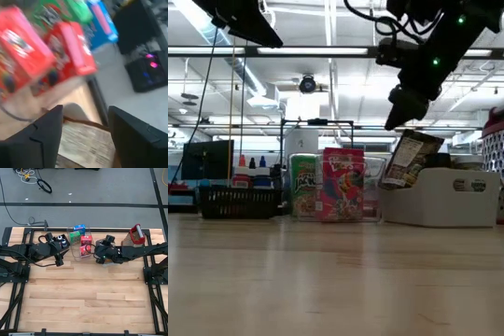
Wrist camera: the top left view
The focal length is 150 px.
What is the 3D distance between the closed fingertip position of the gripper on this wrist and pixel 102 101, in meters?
0.27

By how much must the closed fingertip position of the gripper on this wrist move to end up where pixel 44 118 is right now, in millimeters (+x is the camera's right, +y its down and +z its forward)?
(-25, -1, -30)

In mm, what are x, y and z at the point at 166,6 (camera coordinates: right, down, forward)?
(1241, -1173, 2368)

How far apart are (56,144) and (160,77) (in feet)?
7.75

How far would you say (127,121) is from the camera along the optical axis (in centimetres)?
8.1

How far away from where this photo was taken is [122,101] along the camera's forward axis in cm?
209.7

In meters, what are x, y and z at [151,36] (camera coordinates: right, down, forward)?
(0.933, -0.669, 2.173)

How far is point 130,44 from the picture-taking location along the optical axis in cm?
236.7

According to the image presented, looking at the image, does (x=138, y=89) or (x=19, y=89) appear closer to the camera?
(x=19, y=89)

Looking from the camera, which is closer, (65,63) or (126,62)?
(65,63)

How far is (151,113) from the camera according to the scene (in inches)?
100.70

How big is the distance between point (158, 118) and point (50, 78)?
2855 millimetres

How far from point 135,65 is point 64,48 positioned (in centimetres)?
233.8

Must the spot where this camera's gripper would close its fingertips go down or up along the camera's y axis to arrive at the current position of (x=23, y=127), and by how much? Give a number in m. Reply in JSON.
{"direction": "down", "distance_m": 0.053}

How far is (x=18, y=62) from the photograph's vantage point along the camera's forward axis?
0.14 meters

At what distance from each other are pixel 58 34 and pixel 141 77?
232.8 centimetres

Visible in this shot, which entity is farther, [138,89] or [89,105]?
[138,89]

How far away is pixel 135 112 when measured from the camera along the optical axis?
7.391ft

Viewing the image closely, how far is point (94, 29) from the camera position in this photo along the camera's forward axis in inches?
10.68

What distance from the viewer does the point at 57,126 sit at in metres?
0.09

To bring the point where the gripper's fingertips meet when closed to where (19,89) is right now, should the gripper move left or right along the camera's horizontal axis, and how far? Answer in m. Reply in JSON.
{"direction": "left", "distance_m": 0.079}

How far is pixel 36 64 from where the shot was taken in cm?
15.3

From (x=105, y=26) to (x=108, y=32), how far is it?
0.039 ft

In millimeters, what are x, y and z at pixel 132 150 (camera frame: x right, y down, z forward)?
(24, 33, 76)

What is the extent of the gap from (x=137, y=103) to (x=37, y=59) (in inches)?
93.45

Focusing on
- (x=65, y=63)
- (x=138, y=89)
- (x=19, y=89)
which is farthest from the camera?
(x=138, y=89)

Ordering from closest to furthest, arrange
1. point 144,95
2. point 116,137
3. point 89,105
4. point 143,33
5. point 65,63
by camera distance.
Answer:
point 116,137 → point 65,63 → point 89,105 → point 143,33 → point 144,95
